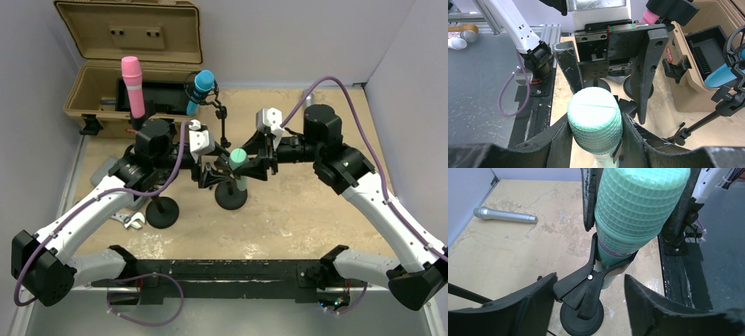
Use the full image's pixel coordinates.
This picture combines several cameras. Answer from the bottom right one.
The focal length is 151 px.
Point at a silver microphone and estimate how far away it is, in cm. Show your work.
Pixel: (504, 215)
Endpoints: (473, 211), (537, 222)
Apparent size = √((537 - 473)² + (222 - 211)²) = 65 px
Real size ≈ 23.5 cm
Depth = focal length · real size / apparent size = 151 · 23.5 / 65 = 54.6 cm
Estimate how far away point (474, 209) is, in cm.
54.1
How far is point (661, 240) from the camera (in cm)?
49.4
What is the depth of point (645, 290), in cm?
10.1
